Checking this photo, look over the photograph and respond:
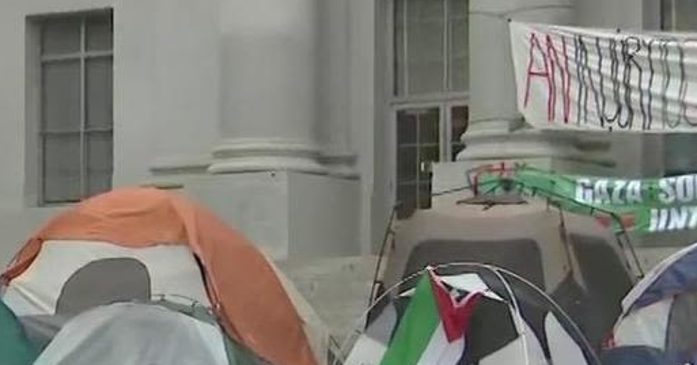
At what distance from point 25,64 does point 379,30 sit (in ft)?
18.9

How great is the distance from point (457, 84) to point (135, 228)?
690 centimetres

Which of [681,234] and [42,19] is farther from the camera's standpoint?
[42,19]

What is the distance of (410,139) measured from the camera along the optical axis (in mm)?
27532

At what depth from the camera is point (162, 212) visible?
21770 millimetres

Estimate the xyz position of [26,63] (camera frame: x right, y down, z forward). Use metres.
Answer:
(-4.73, -1.76, 30.16)

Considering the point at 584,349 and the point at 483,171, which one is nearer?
the point at 584,349

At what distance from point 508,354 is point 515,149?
7081 millimetres

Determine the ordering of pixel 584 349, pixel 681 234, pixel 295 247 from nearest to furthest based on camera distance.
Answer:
1. pixel 584 349
2. pixel 681 234
3. pixel 295 247

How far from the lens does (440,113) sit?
27249 mm

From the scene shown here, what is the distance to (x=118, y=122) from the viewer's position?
2919 centimetres

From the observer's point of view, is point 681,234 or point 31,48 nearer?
point 681,234

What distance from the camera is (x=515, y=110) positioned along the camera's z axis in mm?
24733

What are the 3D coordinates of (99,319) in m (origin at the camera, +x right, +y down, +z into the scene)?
(-2.40, 1.33, 19.79)

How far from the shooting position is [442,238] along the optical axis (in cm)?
1951

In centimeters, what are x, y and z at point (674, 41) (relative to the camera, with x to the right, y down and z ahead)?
(366, -159, 2293)

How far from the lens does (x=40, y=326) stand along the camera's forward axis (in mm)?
21181

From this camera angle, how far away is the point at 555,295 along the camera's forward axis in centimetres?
1883

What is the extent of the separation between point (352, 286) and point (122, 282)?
4.02m

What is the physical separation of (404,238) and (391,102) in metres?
7.72

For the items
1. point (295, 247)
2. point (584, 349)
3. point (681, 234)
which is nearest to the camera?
point (584, 349)

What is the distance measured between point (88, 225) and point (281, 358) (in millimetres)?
2673

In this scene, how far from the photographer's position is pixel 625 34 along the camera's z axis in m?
23.1
